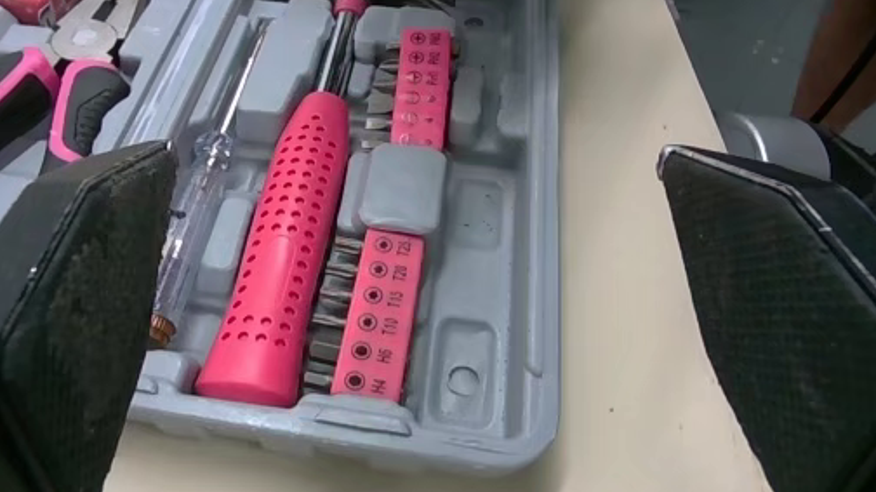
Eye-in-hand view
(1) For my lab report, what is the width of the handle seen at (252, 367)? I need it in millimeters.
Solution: 20 mm
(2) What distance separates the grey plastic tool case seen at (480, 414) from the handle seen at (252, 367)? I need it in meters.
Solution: 0.053 m
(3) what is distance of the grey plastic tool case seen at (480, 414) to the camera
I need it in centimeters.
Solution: 15.6 cm
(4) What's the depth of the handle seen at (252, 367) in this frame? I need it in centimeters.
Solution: 15.0 cm
